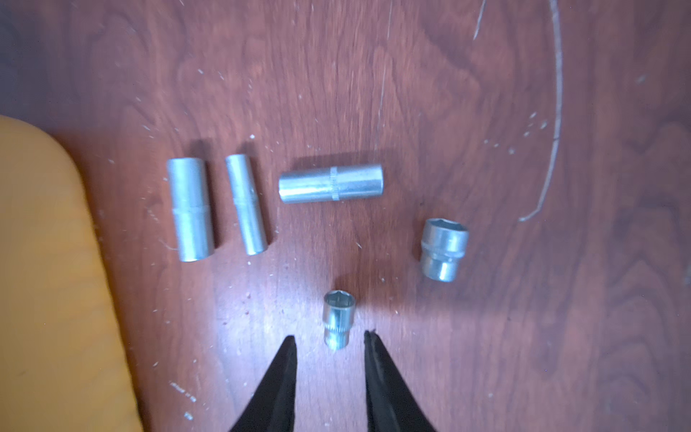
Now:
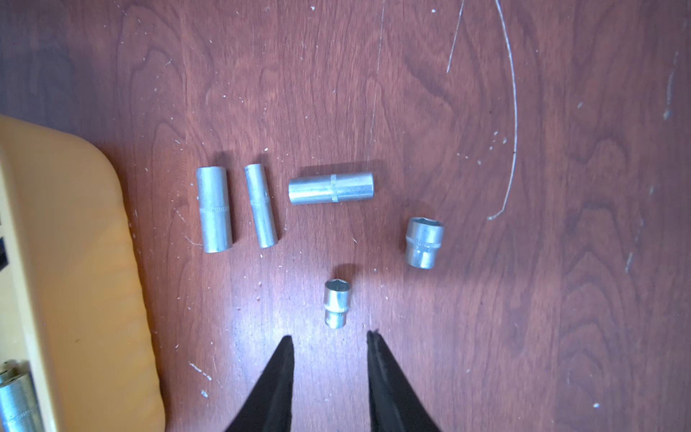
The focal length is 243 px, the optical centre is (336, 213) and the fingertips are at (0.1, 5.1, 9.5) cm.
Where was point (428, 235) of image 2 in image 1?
[449, 242]
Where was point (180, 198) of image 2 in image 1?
[152, 195]
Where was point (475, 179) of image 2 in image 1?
[506, 172]
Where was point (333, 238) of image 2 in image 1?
[334, 243]
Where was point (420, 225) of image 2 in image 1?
[439, 229]
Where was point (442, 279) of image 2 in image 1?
[462, 290]
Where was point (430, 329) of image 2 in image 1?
[447, 348]
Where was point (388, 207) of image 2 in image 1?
[399, 206]
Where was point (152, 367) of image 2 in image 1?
[127, 388]
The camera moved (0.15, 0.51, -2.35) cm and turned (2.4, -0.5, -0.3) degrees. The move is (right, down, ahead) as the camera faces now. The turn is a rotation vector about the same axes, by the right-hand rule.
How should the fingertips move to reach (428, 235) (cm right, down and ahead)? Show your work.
In image 1: (449, 242)
Lens distortion: small
Without the rotation = (449, 242) rotated by (-2.4, 0.5, 0.3) degrees = (452, 253)
Parallax in x = 452 − 428 = 24 px
Pixels from centre = 452 − 336 = 116 px
Depth = (focal length × move right − pixels from centre × move ahead) ÷ parallax = (243 × 0.15 − 116 × (-2.35)) ÷ 24 = (36.45 − (-272.6)) ÷ 24 = 309.05 ÷ 24 = 12.9 cm
Right of the camera = (x − centre x) × depth ÷ focal length = (428 − 336) × 12.9 ÷ 243 = 4.9 cm
Down from the camera = (y − centre y) × depth ÷ focal length = (235 − 213) × 12.9 ÷ 243 = 1.2 cm
From the fingertips = (right, down, depth) − fingertips = (4.9, 1.2, 12.9) − (0.1, 5.1, 9.5) = (4.8, -3.9, 3.4) cm
If I closed now, would that point be between the fingertips? no
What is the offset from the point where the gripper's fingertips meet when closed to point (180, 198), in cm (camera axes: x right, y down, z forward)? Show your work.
In image 1: (152, 195)
Lens distortion: small
Without the rotation = (152, 195) rotated by (-2.4, 0.5, 0.3) degrees = (156, 204)
Parallax in x = 156 − 180 = -24 px
Pixels from centre = 156 − 336 = -180 px
Depth = (focal length × move right − pixels from centre × move ahead) ÷ parallax = (243 × 0.15 − (-180) × (-2.35)) ÷ (-24) = (36.45 − 423) ÷ (-24) = -386.55 ÷ (-24) = 16.1 cm
Right of the camera = (x − centre x) × depth ÷ focal length = (180 − 336) × 16.1 ÷ 243 = -10.3 cm
Down from the camera = (y − centre y) × depth ÷ focal length = (198 − 213) × 16.1 ÷ 243 = -1.0 cm
From the fingertips = (right, down, depth) − fingertips = (-10.3, -1.0, 16.1) − (0.1, 5.1, 9.5) = (-10.4, -6.1, 6.6) cm
If I closed now, would that point be between the fingertips? no
